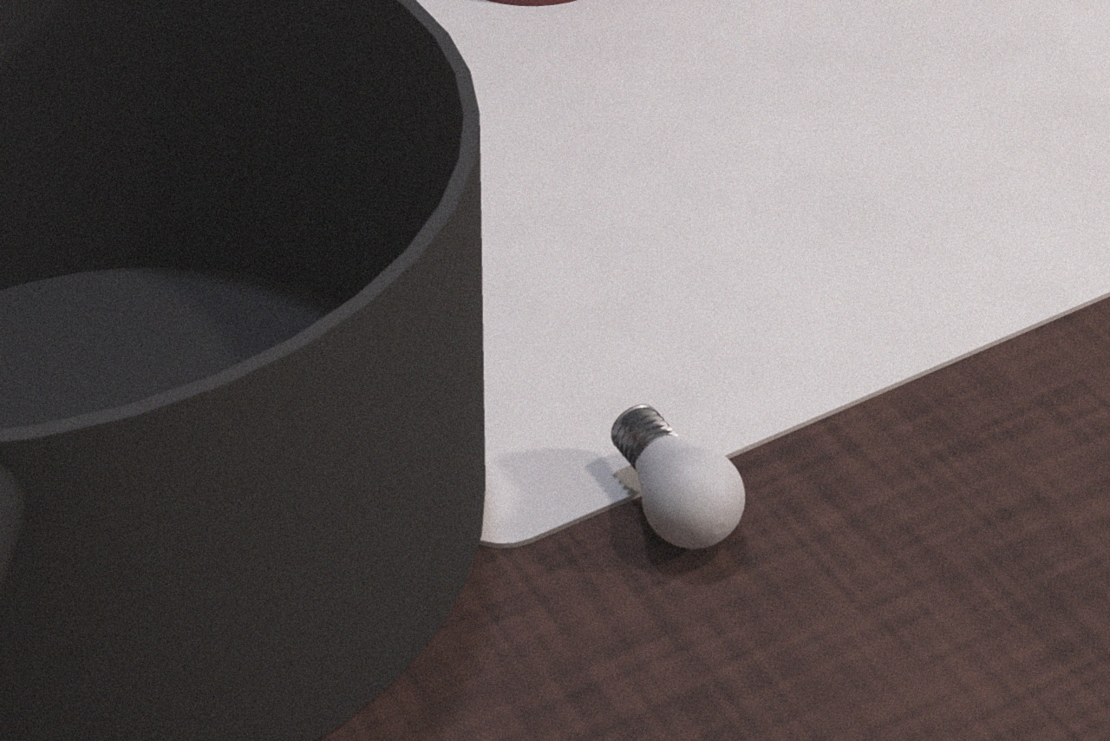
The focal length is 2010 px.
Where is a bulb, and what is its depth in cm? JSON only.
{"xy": [679, 480], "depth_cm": 40.5}
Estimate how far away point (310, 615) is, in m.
0.359
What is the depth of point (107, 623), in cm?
33.6
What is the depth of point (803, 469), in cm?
43.8
